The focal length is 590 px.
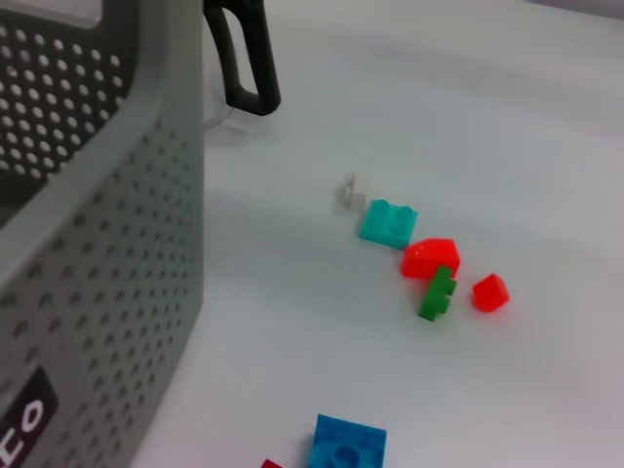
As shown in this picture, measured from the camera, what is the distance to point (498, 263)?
368 millimetres

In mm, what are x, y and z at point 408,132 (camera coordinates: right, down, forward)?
(80, -83, 468)

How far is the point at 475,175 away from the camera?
17.05 inches

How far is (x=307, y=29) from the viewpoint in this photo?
1.932ft

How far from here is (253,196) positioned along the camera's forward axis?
394 mm

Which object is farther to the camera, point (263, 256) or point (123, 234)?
point (263, 256)

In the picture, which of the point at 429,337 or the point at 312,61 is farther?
the point at 312,61

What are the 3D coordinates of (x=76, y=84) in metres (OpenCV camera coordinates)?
(-0.109, -0.073, 0.286)

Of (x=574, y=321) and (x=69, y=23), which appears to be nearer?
(x=69, y=23)

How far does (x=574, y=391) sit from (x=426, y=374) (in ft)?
0.25

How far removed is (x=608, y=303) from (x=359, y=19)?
395 mm

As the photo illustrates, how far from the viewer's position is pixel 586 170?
45.1cm

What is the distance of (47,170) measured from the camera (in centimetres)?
32.8

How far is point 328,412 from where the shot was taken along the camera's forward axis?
282 mm

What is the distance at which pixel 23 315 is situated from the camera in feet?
0.47

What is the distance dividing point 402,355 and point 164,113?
0.18m

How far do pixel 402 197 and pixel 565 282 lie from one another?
11.5 centimetres
